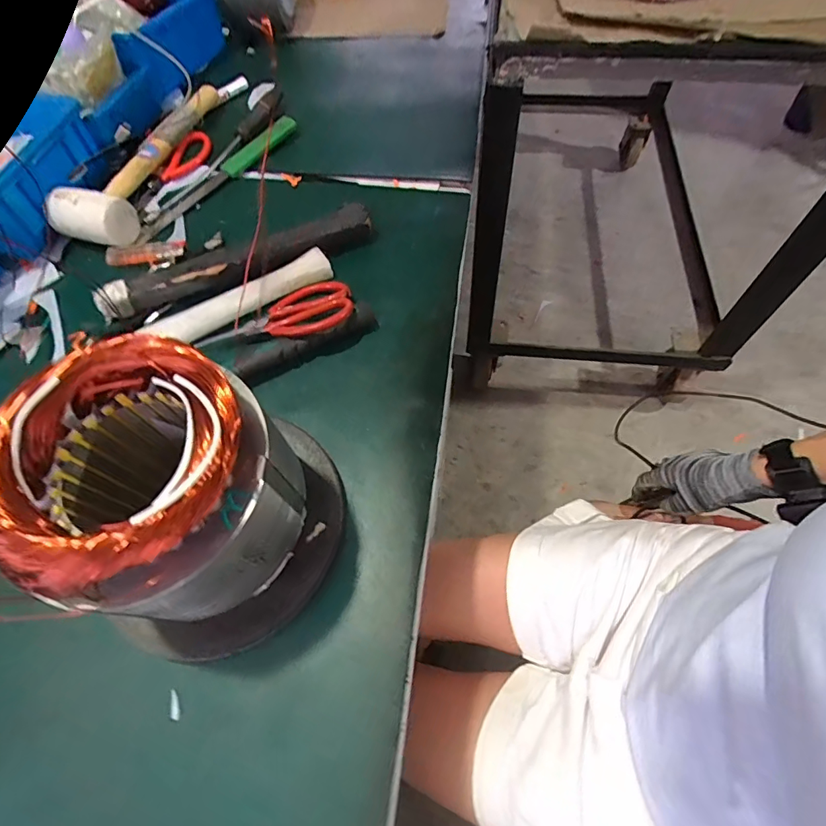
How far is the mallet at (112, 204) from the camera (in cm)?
59.4
